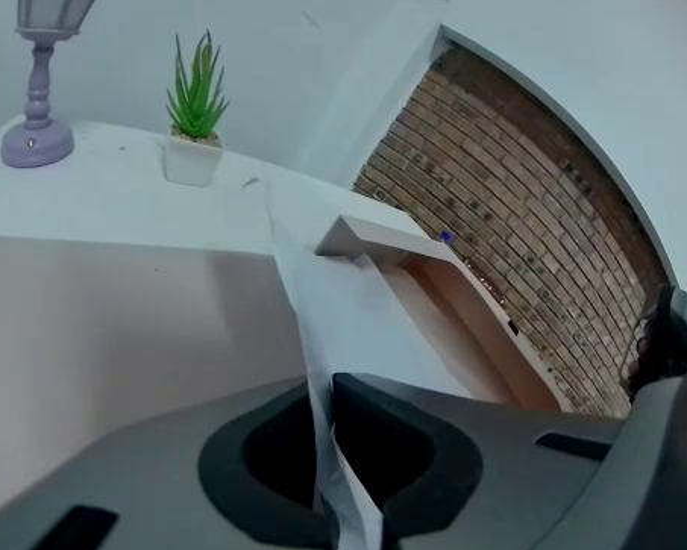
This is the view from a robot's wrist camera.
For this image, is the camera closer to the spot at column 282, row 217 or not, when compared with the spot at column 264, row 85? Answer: yes
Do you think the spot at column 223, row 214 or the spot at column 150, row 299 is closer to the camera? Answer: the spot at column 150, row 299
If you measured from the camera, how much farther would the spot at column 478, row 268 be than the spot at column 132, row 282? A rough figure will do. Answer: 83 centimeters
